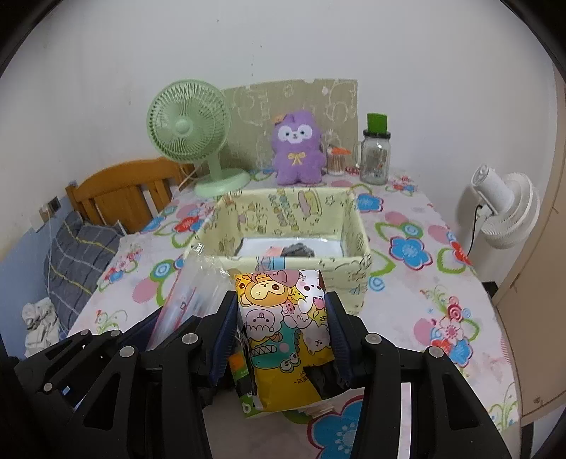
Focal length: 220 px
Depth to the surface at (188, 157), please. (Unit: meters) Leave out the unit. 0.480
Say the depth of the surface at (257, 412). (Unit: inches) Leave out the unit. 6.0
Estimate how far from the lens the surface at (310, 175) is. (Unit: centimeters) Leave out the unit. 54.4
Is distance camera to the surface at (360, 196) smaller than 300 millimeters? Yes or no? no
